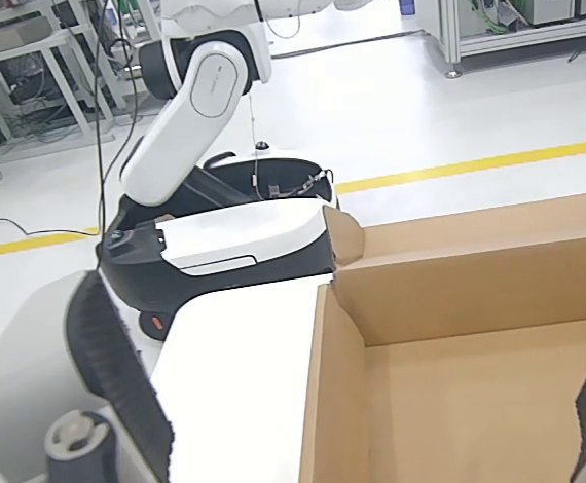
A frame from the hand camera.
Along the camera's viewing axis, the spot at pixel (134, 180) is 5 ft out.
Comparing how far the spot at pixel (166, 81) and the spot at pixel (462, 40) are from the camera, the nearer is the spot at pixel (166, 81).
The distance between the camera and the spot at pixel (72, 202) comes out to 9 ft.
